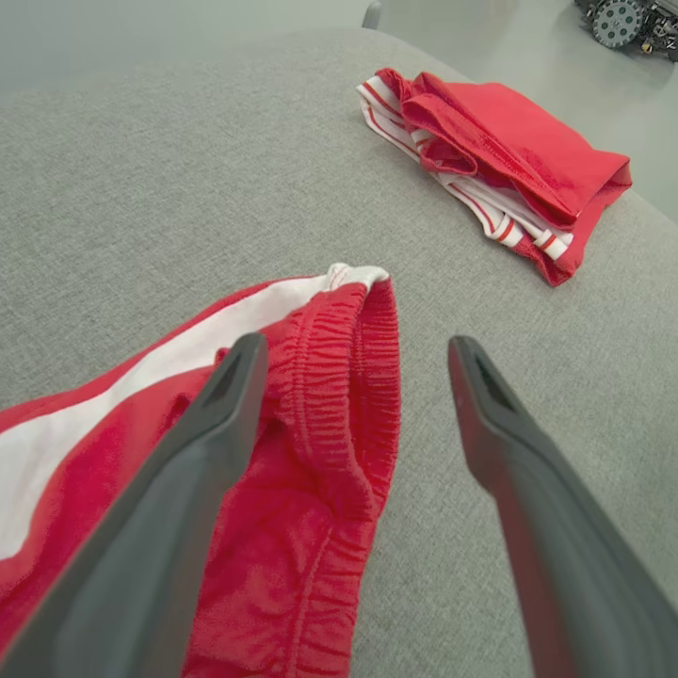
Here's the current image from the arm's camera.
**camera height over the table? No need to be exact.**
Approximately 159 millimetres.

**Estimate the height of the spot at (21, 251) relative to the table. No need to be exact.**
Approximately 0 millimetres.

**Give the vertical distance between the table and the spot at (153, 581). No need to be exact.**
Approximately 88 millimetres.

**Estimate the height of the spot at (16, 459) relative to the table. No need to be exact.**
Approximately 17 millimetres.

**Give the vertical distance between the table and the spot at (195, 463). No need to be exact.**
Approximately 86 millimetres.

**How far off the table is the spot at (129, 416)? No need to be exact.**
Approximately 34 millimetres.

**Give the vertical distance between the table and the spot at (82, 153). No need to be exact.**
Approximately 0 millimetres.

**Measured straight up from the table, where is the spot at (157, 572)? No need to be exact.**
Approximately 87 millimetres.

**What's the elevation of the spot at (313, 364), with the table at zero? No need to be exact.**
Approximately 53 millimetres.

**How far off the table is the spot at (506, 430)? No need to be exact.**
Approximately 97 millimetres.

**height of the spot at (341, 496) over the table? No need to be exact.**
Approximately 16 millimetres.

